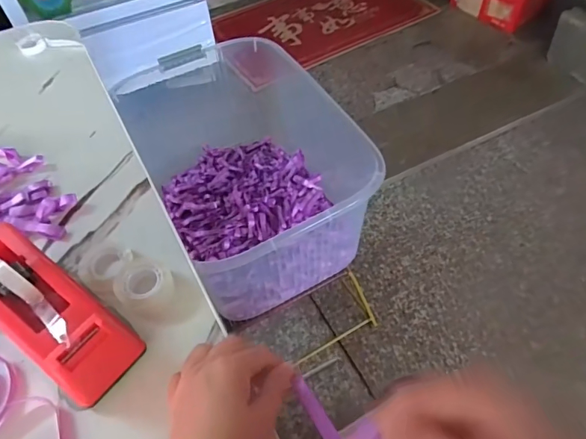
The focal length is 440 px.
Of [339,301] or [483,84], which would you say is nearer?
[339,301]

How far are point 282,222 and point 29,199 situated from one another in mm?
439

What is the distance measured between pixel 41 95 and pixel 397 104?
1.337 meters

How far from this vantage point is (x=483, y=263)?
1.257m

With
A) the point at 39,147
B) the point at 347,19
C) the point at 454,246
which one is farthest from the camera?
the point at 347,19

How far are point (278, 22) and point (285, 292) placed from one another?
1704 millimetres

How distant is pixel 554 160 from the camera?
1488 mm

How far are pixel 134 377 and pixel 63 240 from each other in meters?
0.164

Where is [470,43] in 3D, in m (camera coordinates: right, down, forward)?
(0.733, -0.727, 1.829)

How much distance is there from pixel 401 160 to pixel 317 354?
77.3cm

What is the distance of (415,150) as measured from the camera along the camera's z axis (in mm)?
1566

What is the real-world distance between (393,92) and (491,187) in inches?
21.66

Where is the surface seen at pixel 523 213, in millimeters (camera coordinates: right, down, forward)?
(709, -20, 1361)

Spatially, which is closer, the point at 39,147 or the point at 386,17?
the point at 39,147

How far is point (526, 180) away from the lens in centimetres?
145.6

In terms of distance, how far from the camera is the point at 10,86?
598 millimetres

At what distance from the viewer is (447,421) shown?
7.72 inches

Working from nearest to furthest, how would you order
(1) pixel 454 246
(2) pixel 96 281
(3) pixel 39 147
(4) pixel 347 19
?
(2) pixel 96 281, (3) pixel 39 147, (1) pixel 454 246, (4) pixel 347 19

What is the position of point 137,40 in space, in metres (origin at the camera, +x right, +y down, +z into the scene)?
(-0.566, -0.650, 1.608)

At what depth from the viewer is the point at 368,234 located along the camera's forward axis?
133.1 cm

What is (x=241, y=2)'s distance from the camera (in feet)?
7.094

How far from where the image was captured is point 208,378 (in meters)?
0.297
